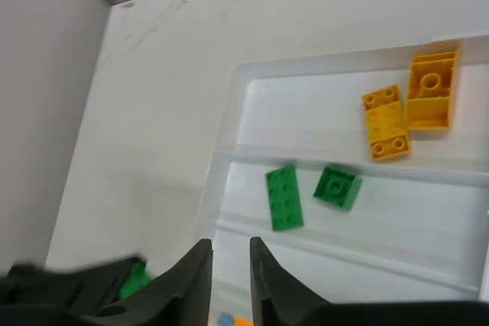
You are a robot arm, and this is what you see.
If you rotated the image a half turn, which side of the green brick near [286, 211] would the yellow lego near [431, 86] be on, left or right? left
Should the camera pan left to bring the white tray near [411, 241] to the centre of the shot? no
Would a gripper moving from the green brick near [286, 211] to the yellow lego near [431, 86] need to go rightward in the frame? yes
